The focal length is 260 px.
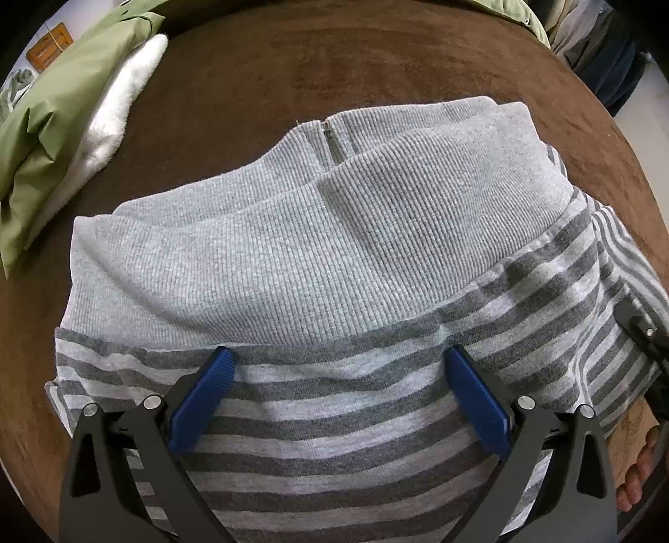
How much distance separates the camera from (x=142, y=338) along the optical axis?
0.337 ft

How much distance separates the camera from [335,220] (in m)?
0.101

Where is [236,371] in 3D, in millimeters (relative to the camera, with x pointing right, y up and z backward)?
(-45, -41, -105)

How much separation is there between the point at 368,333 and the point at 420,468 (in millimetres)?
70

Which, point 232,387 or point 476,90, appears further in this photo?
point 476,90

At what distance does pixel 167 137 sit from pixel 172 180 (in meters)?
0.055

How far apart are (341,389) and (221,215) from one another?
0.094 meters

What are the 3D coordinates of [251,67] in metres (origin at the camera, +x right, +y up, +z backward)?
(-0.083, 0.207, -0.179)

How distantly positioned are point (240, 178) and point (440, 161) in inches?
3.57

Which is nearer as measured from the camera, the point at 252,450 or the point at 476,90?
the point at 252,450

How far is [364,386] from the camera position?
0.103 metres

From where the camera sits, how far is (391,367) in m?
0.104

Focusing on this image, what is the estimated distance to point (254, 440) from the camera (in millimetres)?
95

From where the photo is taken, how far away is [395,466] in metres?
0.093

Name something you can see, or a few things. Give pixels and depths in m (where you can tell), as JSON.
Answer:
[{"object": "grey sweater", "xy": [317, 250], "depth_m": 0.100}, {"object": "short zipper", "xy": [330, 141], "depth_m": 0.107}, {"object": "green jacket", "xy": [50, 125]}, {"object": "brown bed cover", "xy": [334, 58], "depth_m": 0.184}]

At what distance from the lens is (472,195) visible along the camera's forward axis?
98mm

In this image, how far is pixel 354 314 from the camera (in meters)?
0.098

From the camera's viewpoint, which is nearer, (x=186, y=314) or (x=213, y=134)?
(x=186, y=314)
